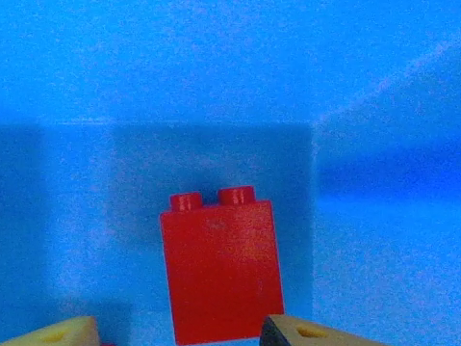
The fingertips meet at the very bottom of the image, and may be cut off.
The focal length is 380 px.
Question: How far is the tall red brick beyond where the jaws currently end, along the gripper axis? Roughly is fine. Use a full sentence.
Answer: Ignoring sideways offset, the tall red brick is ahead of the fingertips along the gripper's axis by 2 cm.

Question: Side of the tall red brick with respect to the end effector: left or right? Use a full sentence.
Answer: The tall red brick is positioned to the gripper's right.

